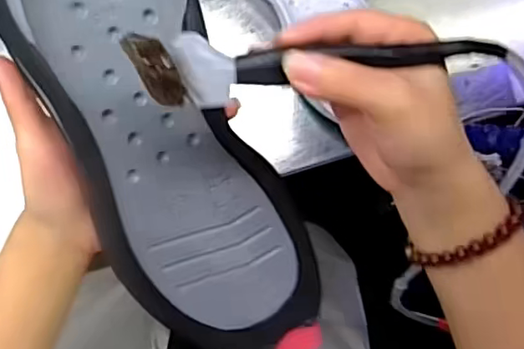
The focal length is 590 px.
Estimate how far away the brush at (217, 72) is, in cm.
28.0
